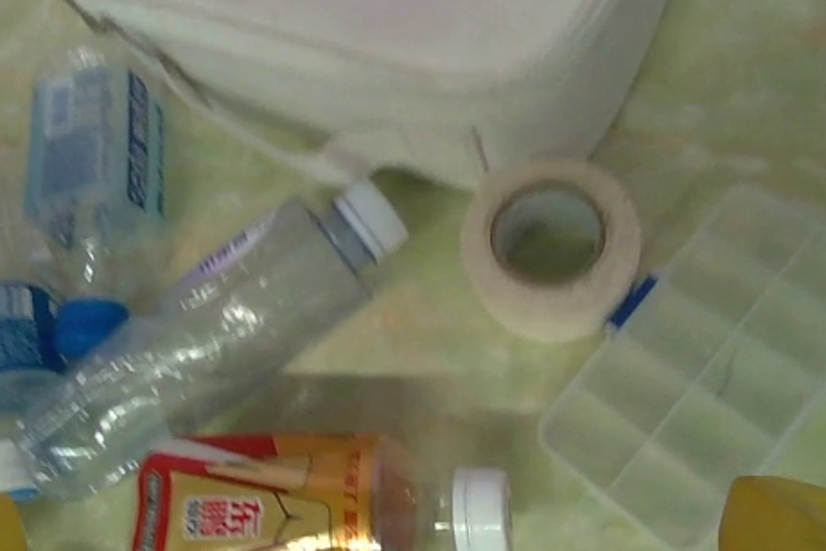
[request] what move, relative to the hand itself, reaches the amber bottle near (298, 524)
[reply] left: 2.1 centimetres / down: 10.7 centimetres / forward: 10.1 centimetres
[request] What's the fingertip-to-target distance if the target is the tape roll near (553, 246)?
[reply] 21.6 centimetres
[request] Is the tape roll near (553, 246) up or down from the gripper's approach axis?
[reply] down
